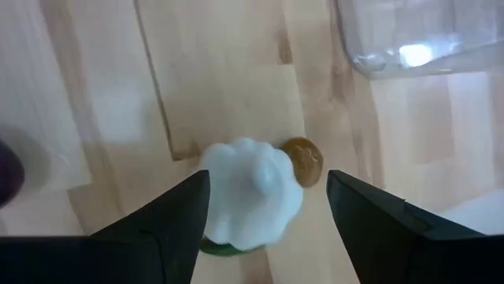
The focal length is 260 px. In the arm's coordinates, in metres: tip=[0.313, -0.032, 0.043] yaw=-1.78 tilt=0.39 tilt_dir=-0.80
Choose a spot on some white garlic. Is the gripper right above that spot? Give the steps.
White garlic: at (251, 194)
Going straight down, the gripper lands at: (270, 181)
Error right in the image ≈ -0.009 m
Error up in the image ≈ -0.006 m
Image right, in the arm's axes = (cos(yaw), sin(yaw)) = (cos(-1.78), sin(-1.78)) = (-0.208, -0.978)
Image up, in the arm's axes = (-sin(yaw), cos(yaw)) = (0.978, -0.208)
Move = error right * image right + error up * image up = -0.009 * (-0.208, -0.978) + (-0.006) * (0.978, -0.208) = (-0.004, 0.010) m
Target = tip + move = (0.313, -0.032) + (-0.004, 0.010) = (0.309, -0.022) m
Length of the move = sqrt((-0.004)^2 + 0.010^2) = 0.011 m
Lined up (within 0.02 m)? 0.011 < 0.02, so yes
